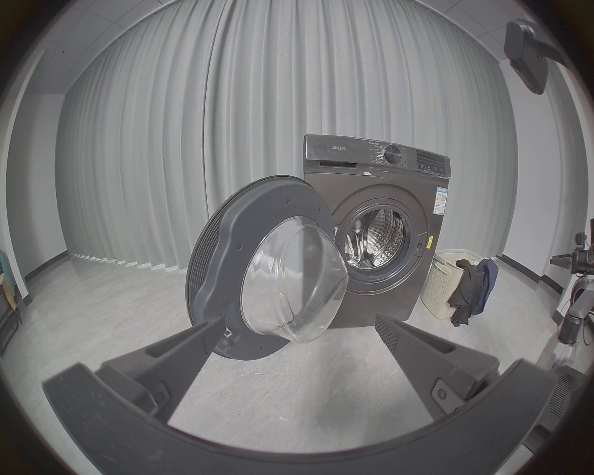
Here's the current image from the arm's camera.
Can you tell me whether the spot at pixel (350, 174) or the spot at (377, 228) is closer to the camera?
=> the spot at pixel (350, 174)
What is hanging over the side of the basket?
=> Dark clothes are hanging over the side of the basket.
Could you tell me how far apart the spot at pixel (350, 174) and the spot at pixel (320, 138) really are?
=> 6.0 inches
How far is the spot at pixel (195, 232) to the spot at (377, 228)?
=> 47.4 inches
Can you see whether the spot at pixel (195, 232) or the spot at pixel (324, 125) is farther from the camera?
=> the spot at pixel (195, 232)
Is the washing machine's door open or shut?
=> The washing machine's door is open.
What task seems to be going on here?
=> The robot seems to be doing laundry, probably loading or unloading clothes.
